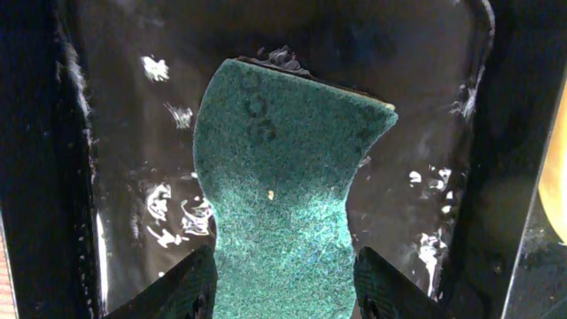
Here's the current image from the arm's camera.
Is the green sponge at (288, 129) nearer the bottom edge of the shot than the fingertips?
no
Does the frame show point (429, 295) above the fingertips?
no
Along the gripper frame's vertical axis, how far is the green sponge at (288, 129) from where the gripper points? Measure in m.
0.037 m up
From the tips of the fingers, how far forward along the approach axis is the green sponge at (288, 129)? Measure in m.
0.024 m
